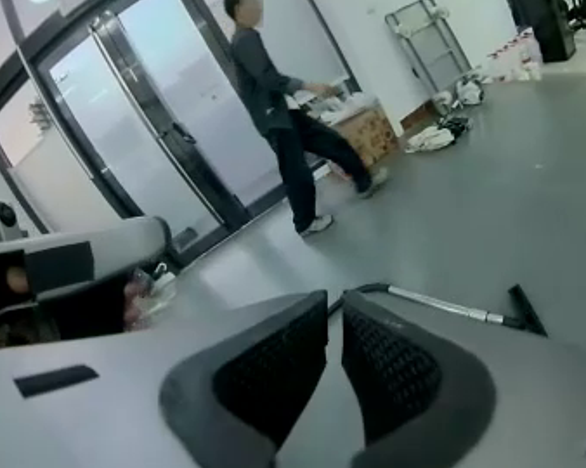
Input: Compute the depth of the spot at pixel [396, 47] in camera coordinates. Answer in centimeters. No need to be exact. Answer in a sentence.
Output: Seen from the camera, the spot at pixel [396, 47] lies at a depth of 184 cm.
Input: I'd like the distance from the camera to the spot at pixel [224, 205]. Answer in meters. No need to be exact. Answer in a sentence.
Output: The depth of the spot at pixel [224, 205] is 2.44 m.
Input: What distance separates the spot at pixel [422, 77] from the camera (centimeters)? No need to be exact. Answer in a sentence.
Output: In camera coordinates, the spot at pixel [422, 77] has a depth of 189 cm.
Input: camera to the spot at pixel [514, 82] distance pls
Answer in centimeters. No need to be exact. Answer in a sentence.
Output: Measured from the camera, the spot at pixel [514, 82] is 167 cm away.
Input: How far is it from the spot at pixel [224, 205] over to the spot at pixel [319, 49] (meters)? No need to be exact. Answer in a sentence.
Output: The distance of the spot at pixel [224, 205] from the spot at pixel [319, 49] is about 1.71 m.
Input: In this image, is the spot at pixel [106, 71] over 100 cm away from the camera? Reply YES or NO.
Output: YES
